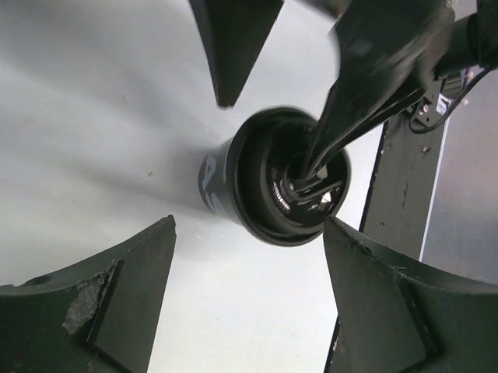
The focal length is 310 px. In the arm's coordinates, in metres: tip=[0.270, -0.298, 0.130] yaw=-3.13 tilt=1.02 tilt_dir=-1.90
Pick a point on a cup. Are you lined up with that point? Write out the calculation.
Cup: at (233, 183)
Going straight down, the gripper lands at: (180, 217)
Offset right in the picture: about 0.003 m
Offset up in the picture: about 0.022 m
Picture right, in the arm's axes = (cos(yaw), sin(yaw)) = (cos(-3.13), sin(-3.13)) = (-1.000, -0.012)
Picture up, in the arm's axes = (-sin(yaw), cos(yaw)) = (0.012, -1.000)
Move = offset right * picture right + offset up * picture up = 0.003 * (-1.000, -0.012) + 0.022 * (0.012, -1.000) = (-0.003, -0.022) m
Target = tip + move = (0.270, -0.298) + (-0.003, -0.022) = (0.267, -0.320) m
Distance to move = sqrt((-0.003)^2 + (-0.022)^2) = 0.022 m
Lined up (within 0.02 m)? 0.022 >= 0.02, so no
